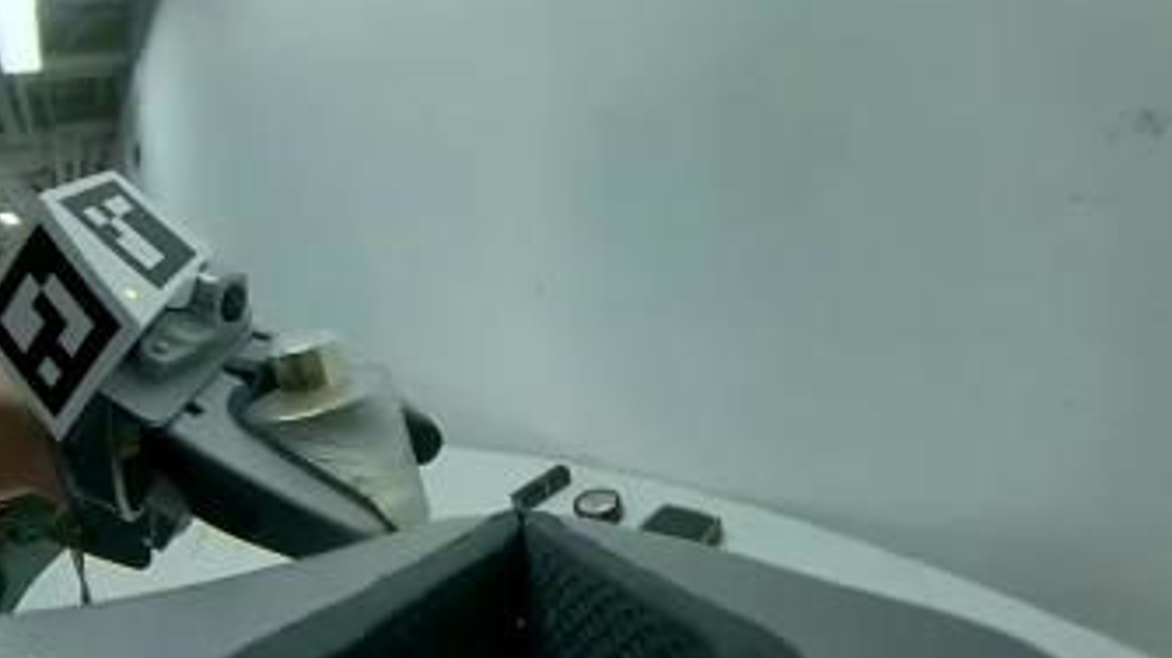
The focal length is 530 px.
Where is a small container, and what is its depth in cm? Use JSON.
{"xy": [334, 414], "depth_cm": 19.8}
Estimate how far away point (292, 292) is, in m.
1.219
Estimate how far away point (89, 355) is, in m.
0.150
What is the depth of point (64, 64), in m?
2.371
